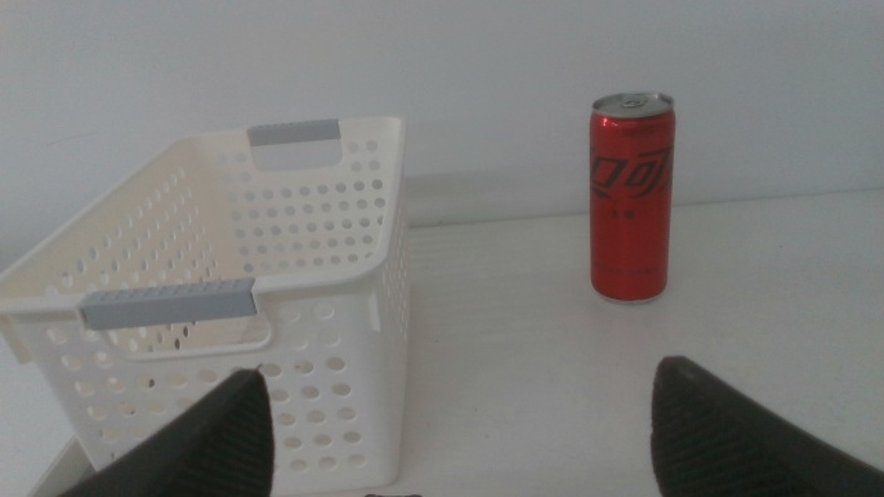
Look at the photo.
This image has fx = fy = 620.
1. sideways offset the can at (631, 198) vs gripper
Maybe 4.8 in right.
